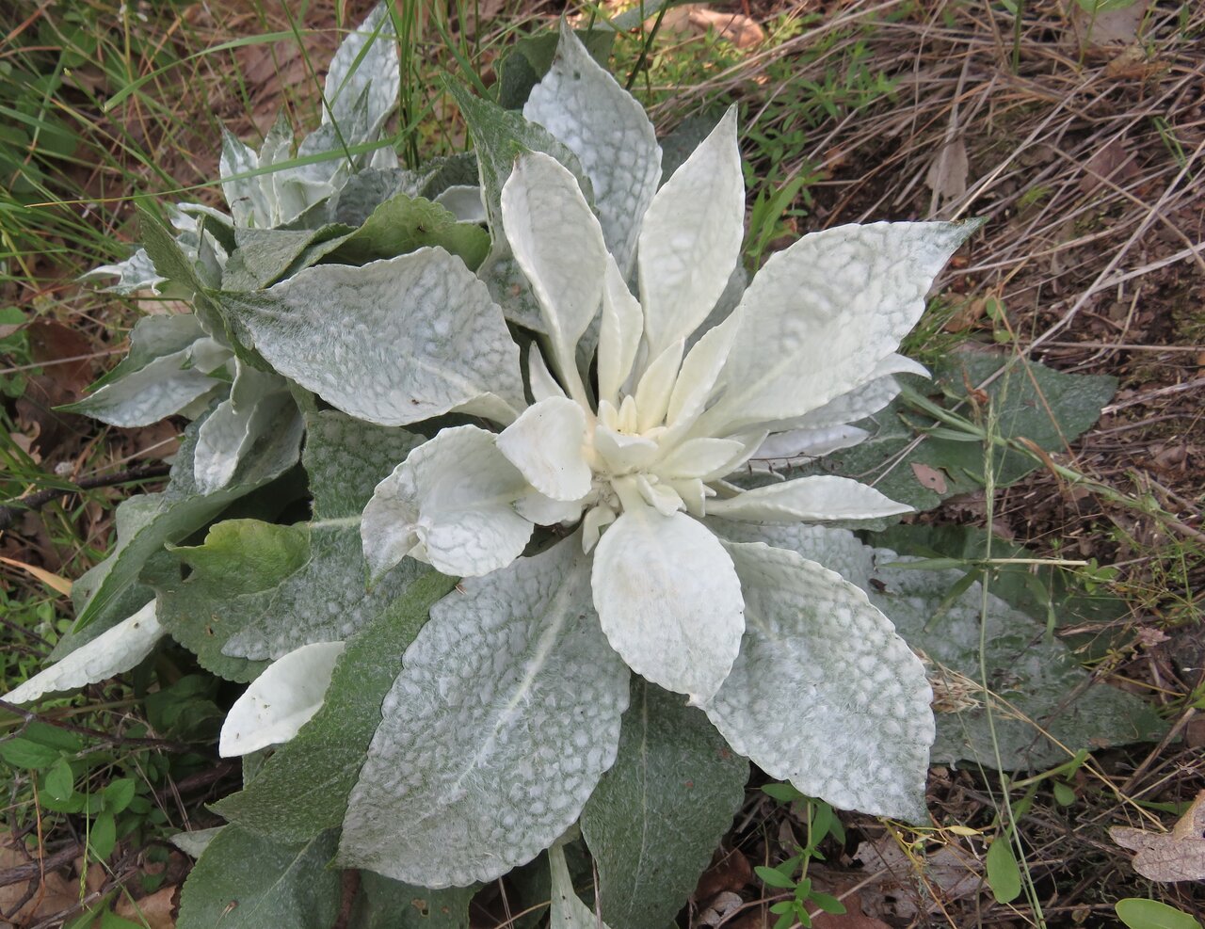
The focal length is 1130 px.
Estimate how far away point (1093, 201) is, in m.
0.702
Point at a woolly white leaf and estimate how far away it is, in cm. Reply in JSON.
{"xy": [490, 729], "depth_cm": 48.8}
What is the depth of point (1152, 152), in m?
0.705
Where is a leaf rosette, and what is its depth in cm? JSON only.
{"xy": [611, 481], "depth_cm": 53.9}
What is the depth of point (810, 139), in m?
0.763
